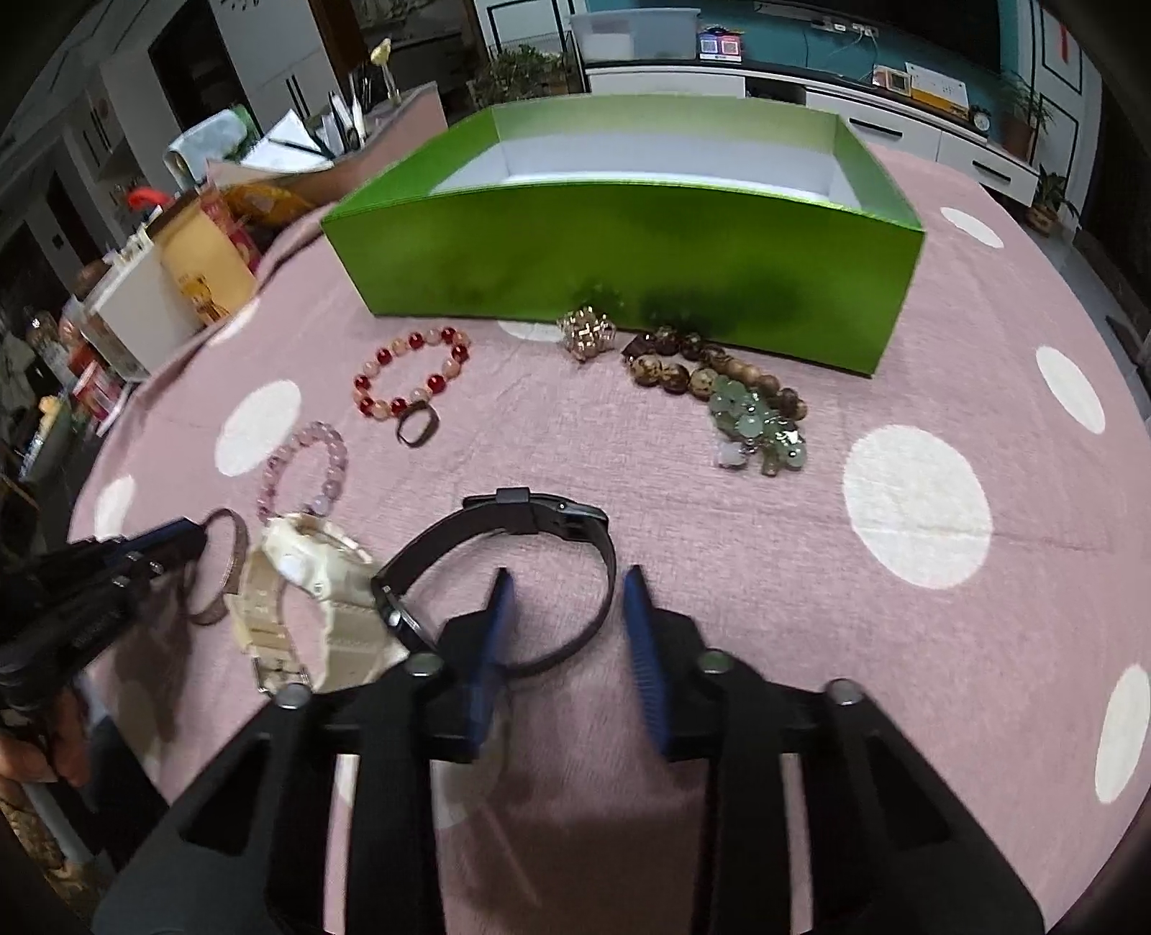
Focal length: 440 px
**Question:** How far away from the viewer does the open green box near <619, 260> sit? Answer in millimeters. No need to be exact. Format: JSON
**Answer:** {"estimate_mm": 161}

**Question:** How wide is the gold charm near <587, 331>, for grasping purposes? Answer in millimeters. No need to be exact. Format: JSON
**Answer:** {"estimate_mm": 23}

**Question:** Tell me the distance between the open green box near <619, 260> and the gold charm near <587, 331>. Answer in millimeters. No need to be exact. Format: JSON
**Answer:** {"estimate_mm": 34}

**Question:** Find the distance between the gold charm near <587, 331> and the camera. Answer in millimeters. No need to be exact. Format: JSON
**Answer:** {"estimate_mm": 179}

